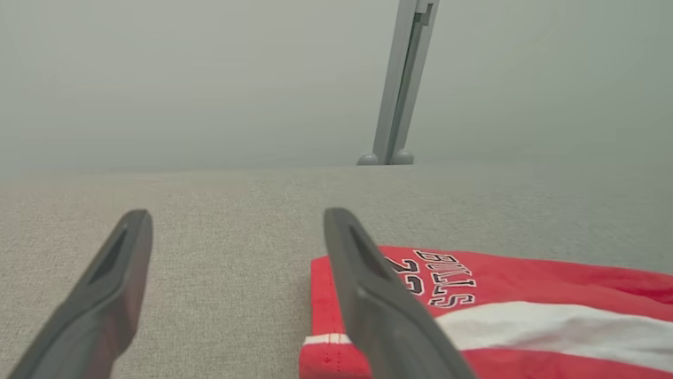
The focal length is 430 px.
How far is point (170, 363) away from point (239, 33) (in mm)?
550

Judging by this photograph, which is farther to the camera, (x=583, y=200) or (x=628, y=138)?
(x=628, y=138)

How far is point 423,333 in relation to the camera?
75 mm

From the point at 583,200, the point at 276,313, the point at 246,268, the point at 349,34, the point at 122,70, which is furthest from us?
the point at 349,34

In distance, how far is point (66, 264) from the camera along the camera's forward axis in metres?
0.31

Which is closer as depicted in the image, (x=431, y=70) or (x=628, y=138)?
(x=431, y=70)

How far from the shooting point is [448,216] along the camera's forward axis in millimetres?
428

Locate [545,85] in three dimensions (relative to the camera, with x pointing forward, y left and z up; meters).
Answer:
(0.869, -0.372, 0.188)

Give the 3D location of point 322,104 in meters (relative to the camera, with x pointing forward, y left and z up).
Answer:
(0.768, 0.026, 0.148)

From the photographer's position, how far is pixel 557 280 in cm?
30.0

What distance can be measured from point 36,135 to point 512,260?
0.72 m

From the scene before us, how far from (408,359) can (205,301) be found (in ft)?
0.82

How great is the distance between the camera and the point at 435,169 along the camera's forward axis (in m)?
0.53

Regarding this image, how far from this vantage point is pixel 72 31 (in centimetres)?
59.4

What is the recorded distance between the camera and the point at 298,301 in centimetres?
30.5

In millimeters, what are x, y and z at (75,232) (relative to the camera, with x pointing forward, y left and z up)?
(343, 225, -37)

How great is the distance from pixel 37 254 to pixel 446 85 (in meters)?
0.71

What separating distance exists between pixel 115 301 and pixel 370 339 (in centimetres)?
4.7

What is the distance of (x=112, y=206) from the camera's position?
0.39 m

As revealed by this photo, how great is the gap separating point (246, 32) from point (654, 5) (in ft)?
2.29

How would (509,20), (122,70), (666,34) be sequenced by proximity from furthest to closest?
1. (666,34)
2. (509,20)
3. (122,70)

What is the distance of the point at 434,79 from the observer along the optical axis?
81.0cm

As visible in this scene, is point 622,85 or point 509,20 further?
point 622,85
